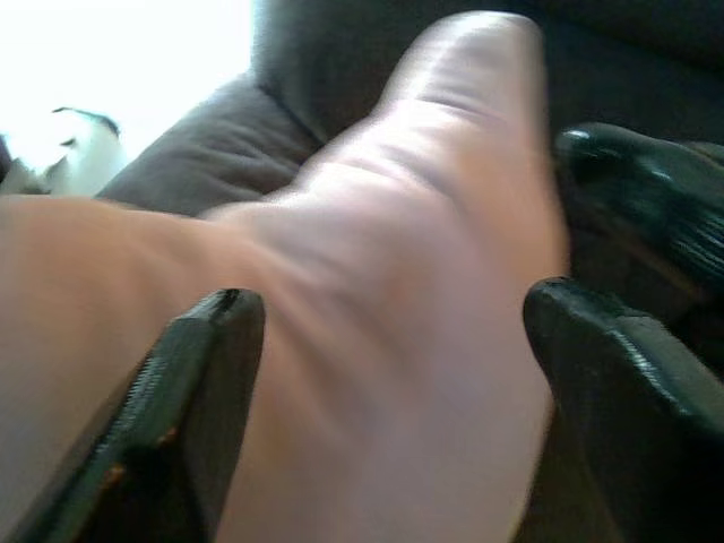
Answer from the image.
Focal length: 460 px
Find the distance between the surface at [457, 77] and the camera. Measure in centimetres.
approx. 29.6 cm
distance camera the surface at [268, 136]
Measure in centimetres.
approx. 50.6 cm
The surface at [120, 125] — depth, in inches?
approx. 35.0 in
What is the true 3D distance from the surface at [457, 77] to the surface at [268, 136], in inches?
approx. 10.6 in
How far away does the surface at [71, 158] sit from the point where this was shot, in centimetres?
approx. 84.2 cm
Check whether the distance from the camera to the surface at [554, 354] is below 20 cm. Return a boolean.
true
